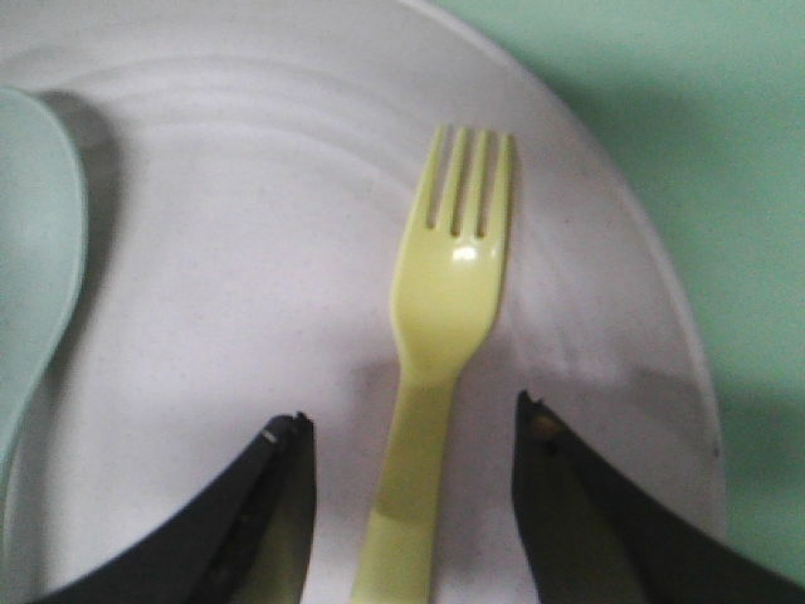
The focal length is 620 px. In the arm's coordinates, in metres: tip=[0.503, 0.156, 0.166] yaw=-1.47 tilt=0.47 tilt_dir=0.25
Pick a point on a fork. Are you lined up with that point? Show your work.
Fork: pixel (448, 277)
Spot straight below the gripper: (423, 437)
Offset right in the picture ≈ 0.008 m
Offset up in the picture ≈ 0.037 m
Picture right, in the arm's axes = (cos(yaw), sin(yaw)) = (cos(-1.47), sin(-1.47)) = (0.101, -0.995)
Picture up, in the arm's axes = (-sin(yaw), cos(yaw)) = (0.995, 0.101)
Move = offset right × picture right + offset up × picture up = 0.008 × (0.101, -0.995) + 0.037 × (0.995, 0.101) = (0.038, -0.004) m
New position = tip + move = (0.503, 0.156) + (0.038, -0.004) = (0.541, 0.152) m
Distance to move = √(0.038² + (-0.004)²) = 0.038 m
Lined up (within 0.02 m)? 0.038 ≥ 0.02, so no
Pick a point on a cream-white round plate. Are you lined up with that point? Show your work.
Cream-white round plate: pixel (253, 135)
Spot straight below the gripper: (423, 437)
Offset right in the picture ≈ -0.041 m
Offset up in the picture ≈ 0.075 m
Picture right, in the arm's axes = (cos(yaw), sin(yaw)) = (cos(-1.47), sin(-1.47)) = (0.101, -0.995)
Picture up, in the arm's axes = (-sin(yaw), cos(yaw)) = (0.995, 0.101)
Move = offset right × picture right + offset up × picture up = -0.041 × (0.101, -0.995) + 0.075 × (0.995, 0.101) = (0.070, 0.048) m
New position = tip + move = (0.503, 0.156) + (0.070, 0.048) = (0.573, 0.204) m
Distance to move = √(0.070² + 0.048²) = 0.085 m
Lined up (within 0.02 m)? 0.085 ≥ 0.02, so no
